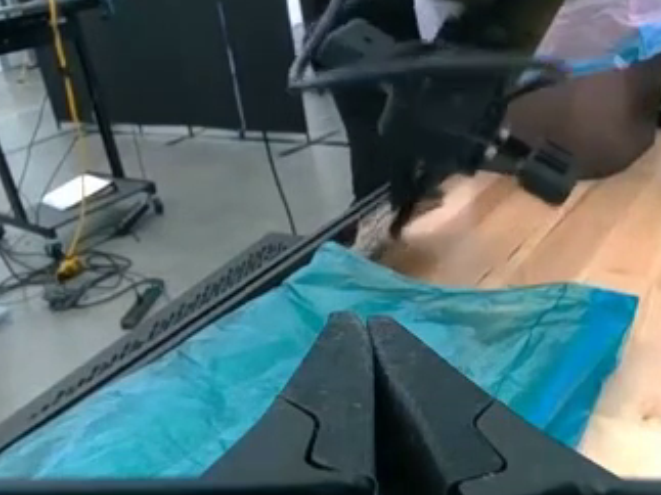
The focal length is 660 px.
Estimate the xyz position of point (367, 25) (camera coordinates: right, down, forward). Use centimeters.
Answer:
(2.1, -12.8, 37.9)

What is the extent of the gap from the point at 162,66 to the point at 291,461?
13.061 ft

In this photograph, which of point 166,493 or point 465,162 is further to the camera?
point 465,162

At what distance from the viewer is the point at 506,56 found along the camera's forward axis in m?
0.362

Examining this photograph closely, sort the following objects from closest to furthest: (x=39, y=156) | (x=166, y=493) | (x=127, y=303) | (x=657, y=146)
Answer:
(x=166, y=493) < (x=657, y=146) < (x=127, y=303) < (x=39, y=156)

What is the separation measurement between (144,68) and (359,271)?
12.305 ft

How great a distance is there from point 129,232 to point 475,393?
2978 mm

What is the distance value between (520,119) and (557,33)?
9.2 cm

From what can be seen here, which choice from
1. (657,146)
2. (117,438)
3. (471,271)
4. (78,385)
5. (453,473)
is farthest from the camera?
(657,146)

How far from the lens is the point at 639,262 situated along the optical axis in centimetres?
46.2

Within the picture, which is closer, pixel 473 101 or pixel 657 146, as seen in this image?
pixel 473 101

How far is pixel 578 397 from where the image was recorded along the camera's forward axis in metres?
0.323

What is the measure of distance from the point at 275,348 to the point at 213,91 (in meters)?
3.486

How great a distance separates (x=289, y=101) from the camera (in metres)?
3.504

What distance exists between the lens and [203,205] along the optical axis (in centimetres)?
303.9

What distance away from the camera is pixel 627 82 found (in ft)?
1.906

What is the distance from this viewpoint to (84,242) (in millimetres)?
2878

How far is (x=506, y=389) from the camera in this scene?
31.0 centimetres

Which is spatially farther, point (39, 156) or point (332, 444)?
point (39, 156)

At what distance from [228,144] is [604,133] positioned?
3.423m

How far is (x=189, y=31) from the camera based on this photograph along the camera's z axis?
139.20 inches

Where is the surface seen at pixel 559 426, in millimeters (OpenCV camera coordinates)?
(105, 82, 308)

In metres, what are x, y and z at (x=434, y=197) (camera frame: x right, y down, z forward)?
(0.099, -0.048, 0.637)
